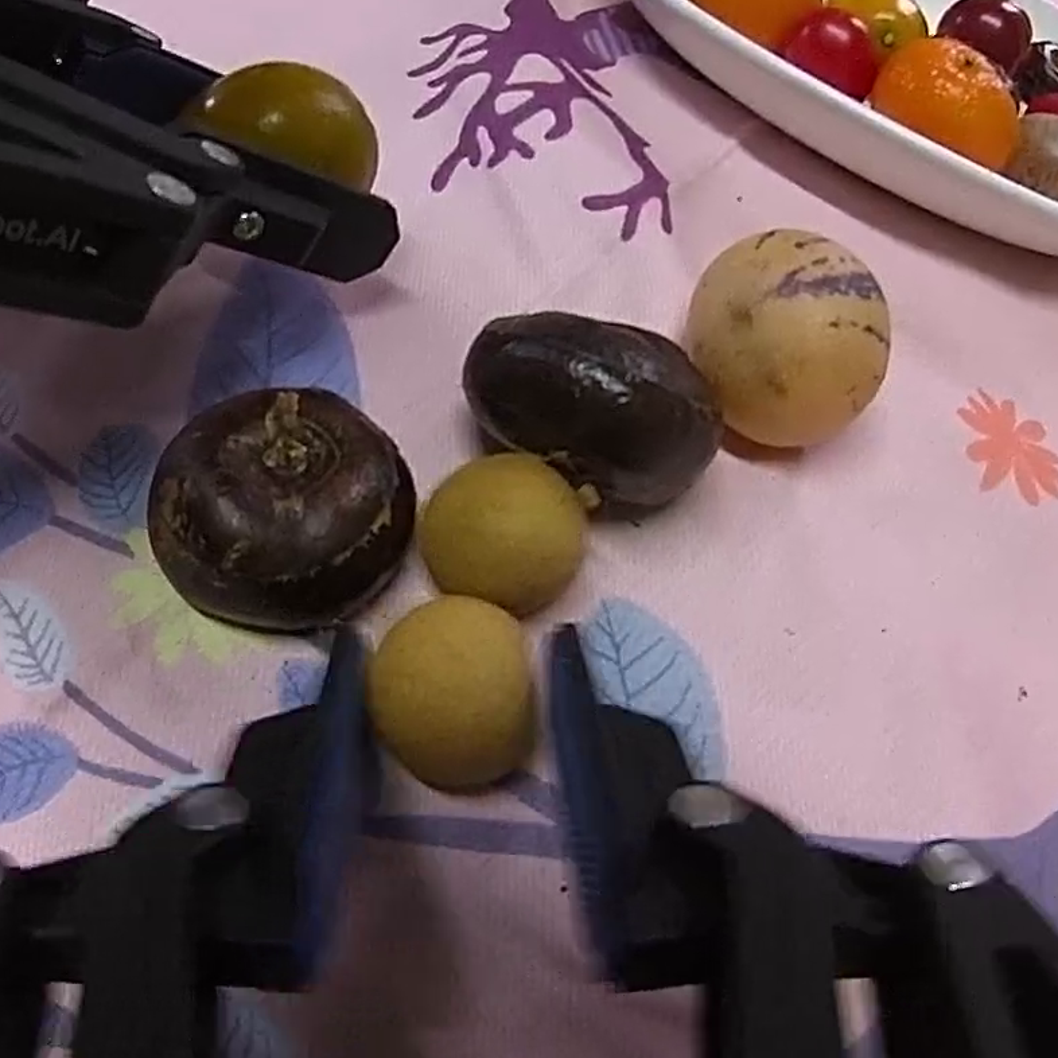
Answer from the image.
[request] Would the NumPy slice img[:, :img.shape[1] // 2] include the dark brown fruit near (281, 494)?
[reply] Yes
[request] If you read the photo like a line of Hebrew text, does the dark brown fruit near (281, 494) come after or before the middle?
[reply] After
